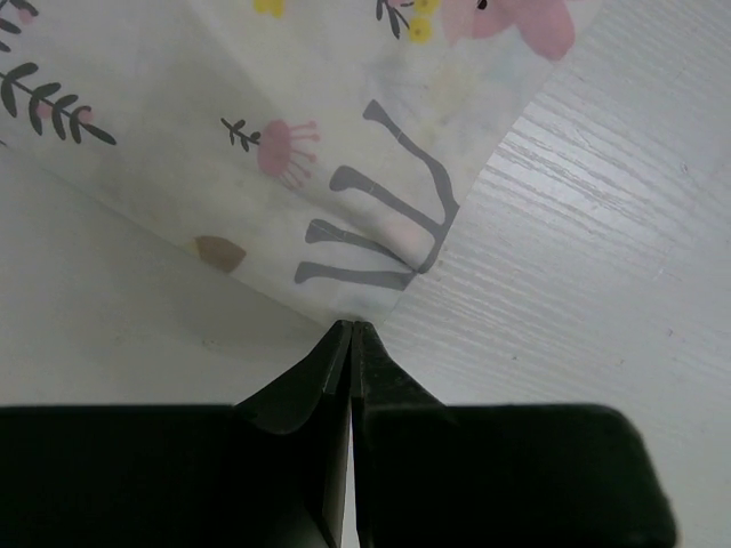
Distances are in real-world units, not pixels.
The spot at <283, 158> lies at a distance from the spot at <241, 323> of about 5.5 cm.
distance from the spot at <139, 123> to the spot at <375, 400> is roughly 10.7 cm
Measured point to point, the spot at <652, 335> and the spot at <332, 277> are 11.2 cm apart.
Relative to the camera, the spot at <332, 277> sits at a depth of 14.3 cm.
Comparing how far the spot at <652, 335> and the spot at <283, 158> are from the camera, the nearer is the spot at <283, 158>.
Of the spot at <375, 400> and the spot at <476, 66>, the one nearer the lens is the spot at <375, 400>.
